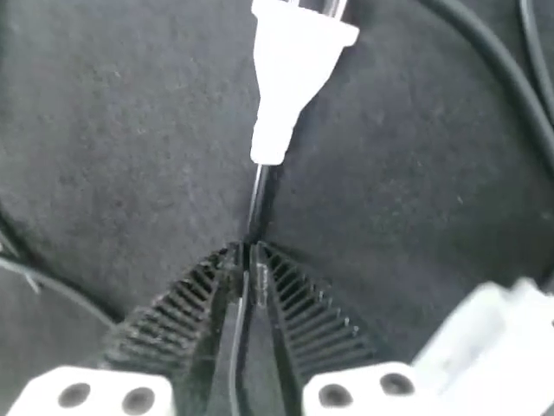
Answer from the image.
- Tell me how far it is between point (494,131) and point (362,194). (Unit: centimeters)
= 3.8
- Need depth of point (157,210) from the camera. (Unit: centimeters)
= 12.5
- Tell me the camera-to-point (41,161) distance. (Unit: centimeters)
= 12.4
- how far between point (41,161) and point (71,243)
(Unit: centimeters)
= 2.8
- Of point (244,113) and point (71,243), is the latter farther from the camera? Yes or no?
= Yes.
